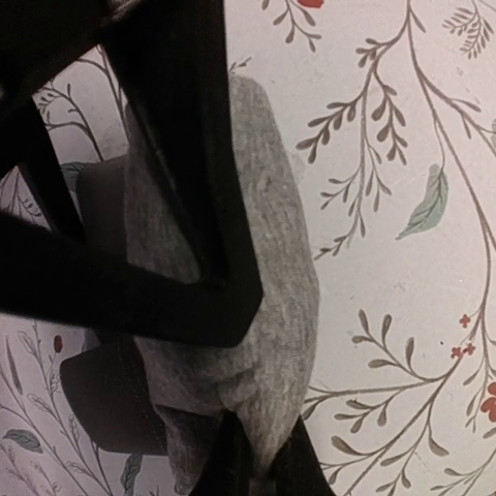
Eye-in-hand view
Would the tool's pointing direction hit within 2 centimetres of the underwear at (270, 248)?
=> No
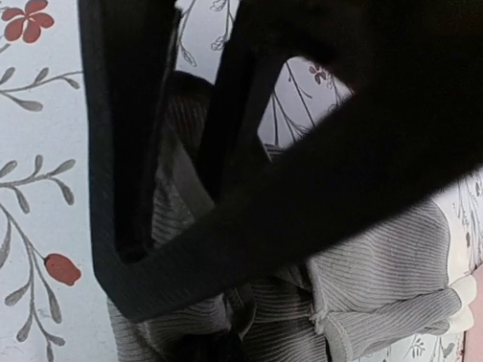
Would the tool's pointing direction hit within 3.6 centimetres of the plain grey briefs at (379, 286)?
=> No
